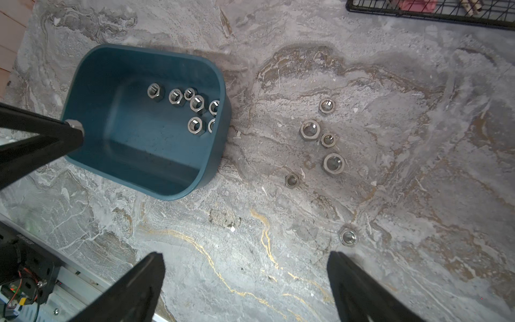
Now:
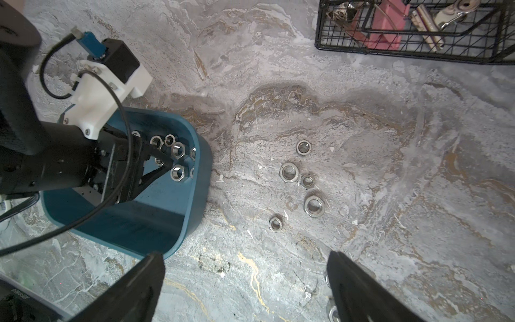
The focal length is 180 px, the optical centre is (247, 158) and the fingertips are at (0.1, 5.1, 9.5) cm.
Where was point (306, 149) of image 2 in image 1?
[330, 108]
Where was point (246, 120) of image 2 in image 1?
[269, 78]
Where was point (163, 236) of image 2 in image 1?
[174, 185]
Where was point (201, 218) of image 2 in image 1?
[215, 173]
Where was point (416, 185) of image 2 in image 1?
[441, 149]
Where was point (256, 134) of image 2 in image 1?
[278, 93]
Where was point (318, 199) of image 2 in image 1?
[338, 156]
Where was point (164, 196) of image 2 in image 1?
[179, 150]
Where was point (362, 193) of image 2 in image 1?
[383, 154]
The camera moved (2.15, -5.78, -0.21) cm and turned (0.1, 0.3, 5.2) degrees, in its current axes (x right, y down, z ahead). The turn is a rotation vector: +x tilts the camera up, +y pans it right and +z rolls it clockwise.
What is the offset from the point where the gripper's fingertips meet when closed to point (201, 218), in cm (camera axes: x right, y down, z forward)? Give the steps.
Same point in image 1: (215, 173)
Lens distortion: small, but non-square pixels can throw off triangulation
Depth ≈ 25.8 cm
Right of the camera ≈ -6.5 cm
Down from the camera ≈ 7.9 cm
Offset = (right, down, depth) - fingertips = (-6.5, 7.9, 25.8) - (0.1, 5.1, 9.5) = (-6.6, 2.8, 16.3) cm
Between the fingers? no
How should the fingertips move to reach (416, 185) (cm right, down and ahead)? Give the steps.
Same point in image 1: (441, 149)
Lens distortion: small
With the camera's turn undone = (441, 149) rotated by (-0.1, -0.3, -5.2) degrees = (437, 132)
Shift in y = 132 - 185 = -53 px
Pixels from centre = 132 - 158 = -26 px
Depth = (focal length × move down - pixels from centre × move ahead) / shift = (180 × (-5.78) - (-26) × (-0.21)) / (-53) = (-1040.4 - 5.46) / (-53) = -1045.86 / (-53) = 19.7 cm
Right of the camera ≈ 18.7 cm
Down from the camera ≈ 2.7 cm
Offset = (right, down, depth) - fingertips = (18.7, 2.7, 19.7) - (0.1, 5.1, 9.5) = (18.6, -2.4, 10.2) cm
Between the fingers? no
